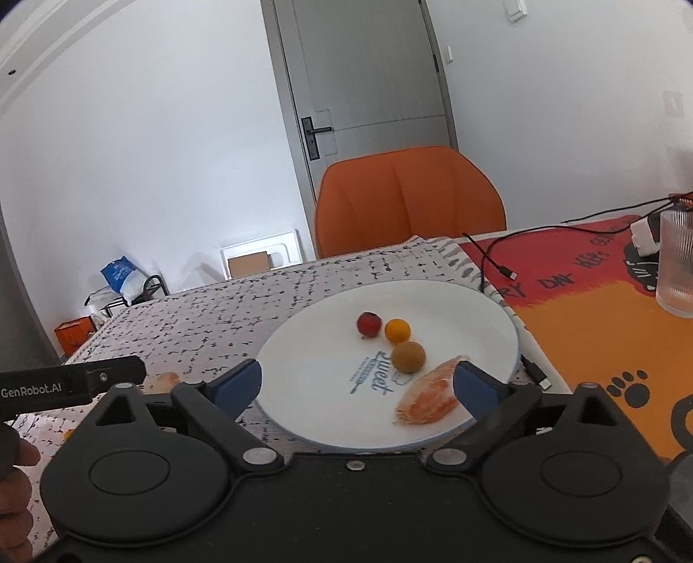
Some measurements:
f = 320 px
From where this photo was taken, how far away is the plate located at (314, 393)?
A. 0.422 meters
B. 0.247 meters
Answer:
B
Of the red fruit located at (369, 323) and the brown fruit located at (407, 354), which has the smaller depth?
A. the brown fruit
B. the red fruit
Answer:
A
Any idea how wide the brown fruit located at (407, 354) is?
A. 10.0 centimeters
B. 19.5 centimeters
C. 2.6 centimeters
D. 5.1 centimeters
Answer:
C
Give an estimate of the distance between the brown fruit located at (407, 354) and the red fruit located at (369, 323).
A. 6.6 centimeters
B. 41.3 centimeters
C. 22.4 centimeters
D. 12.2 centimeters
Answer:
A
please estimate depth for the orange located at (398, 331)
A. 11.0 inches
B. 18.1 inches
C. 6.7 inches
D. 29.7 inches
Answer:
A
